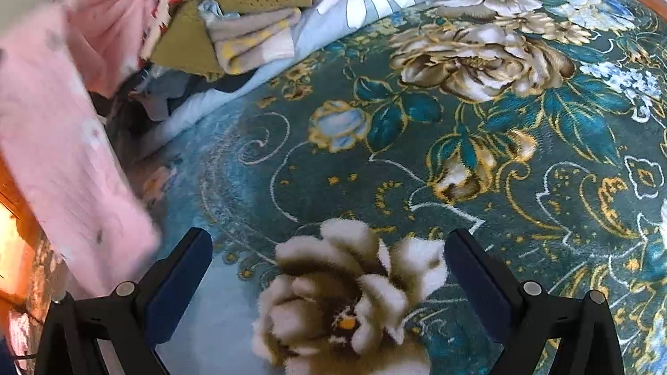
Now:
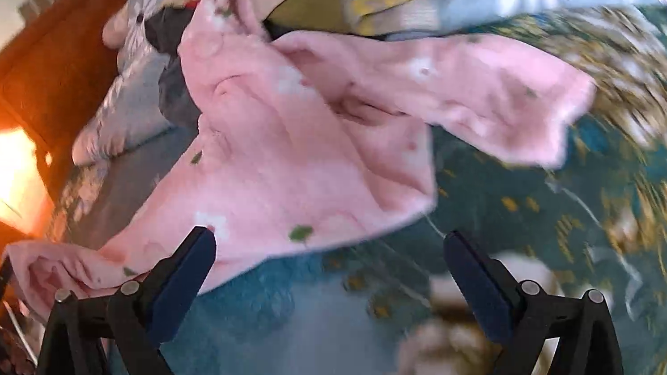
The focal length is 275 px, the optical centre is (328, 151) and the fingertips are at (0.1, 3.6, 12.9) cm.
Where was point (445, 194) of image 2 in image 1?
[287, 183]
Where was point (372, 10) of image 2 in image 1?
[237, 53]
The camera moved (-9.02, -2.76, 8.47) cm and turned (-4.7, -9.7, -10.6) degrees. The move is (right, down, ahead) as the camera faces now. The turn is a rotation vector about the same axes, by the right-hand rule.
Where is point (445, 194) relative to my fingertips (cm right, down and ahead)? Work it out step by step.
Match in image 1: (287, 183)
Lens distortion: too large to triangulate
Depth ≈ 20.1 cm
Right of the camera ≈ 9.2 cm
Down from the camera ≈ 3.4 cm
From the fingertips = (right, down, depth) − fingertips = (9.2, 3.4, 20.1) − (0.1, 3.6, 12.9) = (9.1, -0.2, 7.2) cm
Between the fingers? no
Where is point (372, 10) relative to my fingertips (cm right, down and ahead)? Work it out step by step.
Match in image 1: (237, 53)
Lens distortion: too large to triangulate
Depth ≈ 29.3 cm
Right of the camera ≈ 5.3 cm
Down from the camera ≈ -16.7 cm
From the fingertips = (right, down, depth) − fingertips = (5.3, -16.7, 29.3) − (0.1, 3.6, 12.9) = (5.2, -20.3, 16.4) cm
Between the fingers? no
